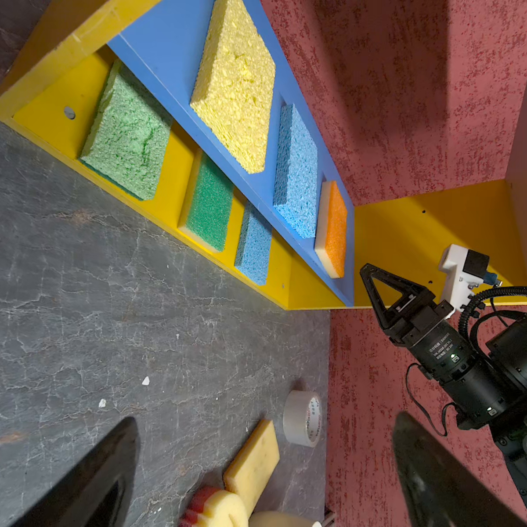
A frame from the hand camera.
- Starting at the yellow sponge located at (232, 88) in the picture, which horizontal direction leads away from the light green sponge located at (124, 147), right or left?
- right
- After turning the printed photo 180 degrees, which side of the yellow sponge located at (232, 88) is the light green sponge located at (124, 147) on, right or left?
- right
